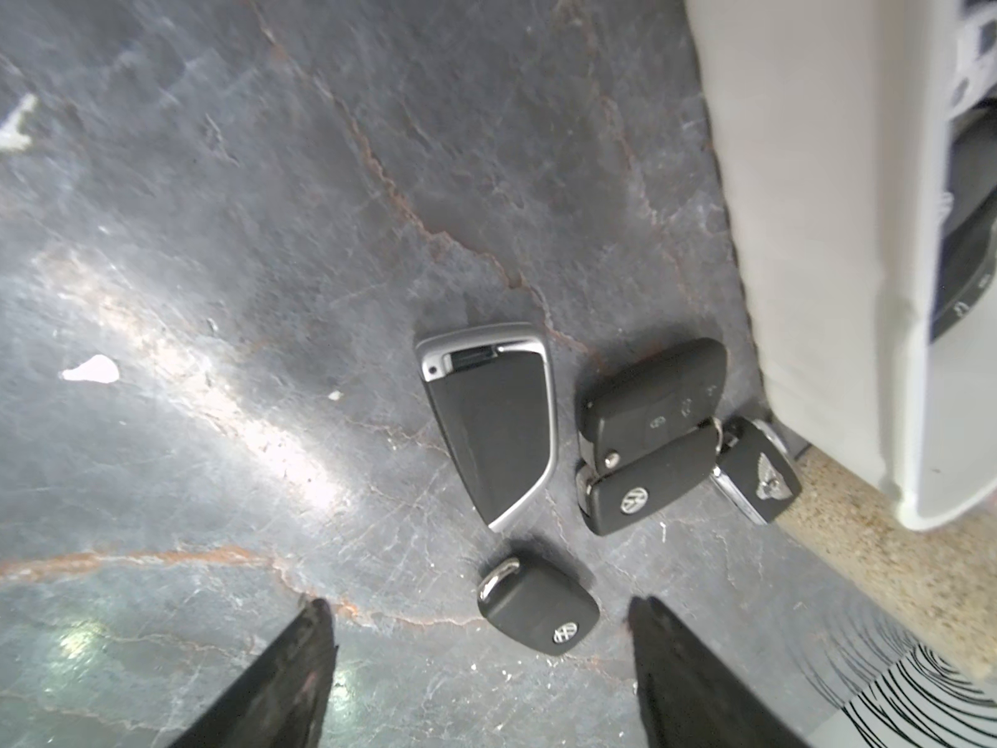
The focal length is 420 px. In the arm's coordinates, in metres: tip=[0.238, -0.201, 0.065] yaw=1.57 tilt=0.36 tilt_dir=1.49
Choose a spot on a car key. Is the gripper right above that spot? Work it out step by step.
Car key: at (537, 606)
Where the gripper would land: (419, 452)
Error right in the image ≈ 0.041 m
Error up in the image ≈ -0.076 m
Image right, in the arm's axes = (cos(yaw), sin(yaw)) = (cos(1.57), sin(1.57)) = (0.001, 1.000)
Image up, in the arm's axes = (-sin(yaw), cos(yaw)) = (-1.000, 0.001)
Move = error right · image right + error up · image up = 0.041 · (0.001, 1.000) + (-0.076) · (-1.000, 0.001) = (0.076, 0.041) m
New position = tip + move = (0.238, -0.201) + (0.076, 0.041) = (0.314, -0.160) m
Length of the move = √(0.076² + 0.041²) = 0.086 m
Lined up (within 0.02 m)? 0.086 ≥ 0.02, so no
